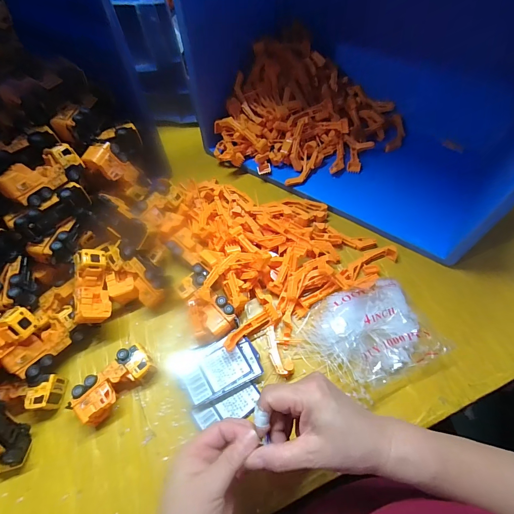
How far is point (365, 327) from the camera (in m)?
0.387
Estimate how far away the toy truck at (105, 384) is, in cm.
38.3
